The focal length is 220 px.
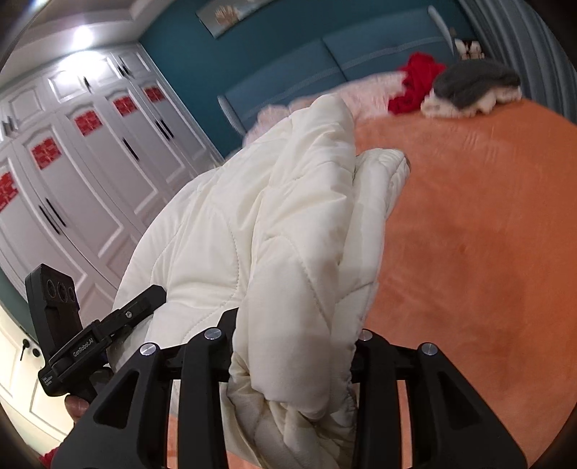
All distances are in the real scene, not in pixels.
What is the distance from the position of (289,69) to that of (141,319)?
69.70 inches

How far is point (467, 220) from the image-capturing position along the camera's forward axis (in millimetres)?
315

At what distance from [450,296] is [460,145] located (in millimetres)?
508

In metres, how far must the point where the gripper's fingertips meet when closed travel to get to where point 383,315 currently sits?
0.236

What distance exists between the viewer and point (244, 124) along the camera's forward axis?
64.46 inches

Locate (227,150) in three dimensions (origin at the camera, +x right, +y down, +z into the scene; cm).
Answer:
(-60.2, -83.4, 202.8)

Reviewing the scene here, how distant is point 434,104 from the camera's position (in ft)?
2.235

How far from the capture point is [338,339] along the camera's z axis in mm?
75

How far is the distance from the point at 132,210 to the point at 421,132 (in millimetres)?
1643

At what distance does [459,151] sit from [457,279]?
0.434 metres

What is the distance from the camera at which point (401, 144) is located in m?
0.661

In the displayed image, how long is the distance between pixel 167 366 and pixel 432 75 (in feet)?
4.501

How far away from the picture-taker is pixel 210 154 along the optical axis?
2042 mm

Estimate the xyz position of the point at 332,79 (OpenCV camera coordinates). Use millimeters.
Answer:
(319, -1105, 1286)

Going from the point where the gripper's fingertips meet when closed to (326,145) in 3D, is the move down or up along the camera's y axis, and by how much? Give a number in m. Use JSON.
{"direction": "up", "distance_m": 0.087}

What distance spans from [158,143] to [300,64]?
1.271 m

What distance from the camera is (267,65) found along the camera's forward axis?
136.1 centimetres

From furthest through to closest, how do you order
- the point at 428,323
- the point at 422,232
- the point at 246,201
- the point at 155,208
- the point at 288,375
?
the point at 155,208
the point at 422,232
the point at 428,323
the point at 246,201
the point at 288,375

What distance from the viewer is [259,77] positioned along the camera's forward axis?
1.419 meters

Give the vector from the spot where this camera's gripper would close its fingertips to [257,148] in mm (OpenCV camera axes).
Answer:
(-30, -117, 66)

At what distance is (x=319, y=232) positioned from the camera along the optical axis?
84 mm

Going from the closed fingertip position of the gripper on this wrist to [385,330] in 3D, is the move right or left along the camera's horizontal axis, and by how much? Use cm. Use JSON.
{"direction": "right", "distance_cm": 13.9}

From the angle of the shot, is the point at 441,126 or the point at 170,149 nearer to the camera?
the point at 441,126

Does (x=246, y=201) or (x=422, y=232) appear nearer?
(x=246, y=201)

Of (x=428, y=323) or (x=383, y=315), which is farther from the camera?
(x=383, y=315)

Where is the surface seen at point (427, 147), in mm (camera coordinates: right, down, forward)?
(443, -279, 565)

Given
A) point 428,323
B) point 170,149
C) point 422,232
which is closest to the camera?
point 428,323
